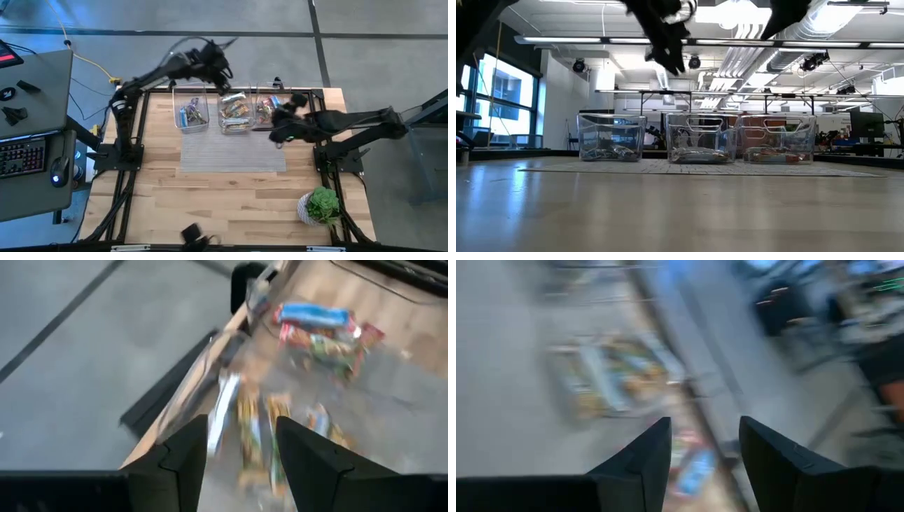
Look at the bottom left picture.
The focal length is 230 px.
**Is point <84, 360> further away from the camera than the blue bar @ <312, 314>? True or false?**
True

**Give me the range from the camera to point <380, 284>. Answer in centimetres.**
42.9 centimetres

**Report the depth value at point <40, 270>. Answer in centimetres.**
159.3 centimetres

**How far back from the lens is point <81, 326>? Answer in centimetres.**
141.6 centimetres

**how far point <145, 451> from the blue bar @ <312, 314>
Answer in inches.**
13.4 inches

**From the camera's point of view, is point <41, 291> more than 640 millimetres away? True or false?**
True

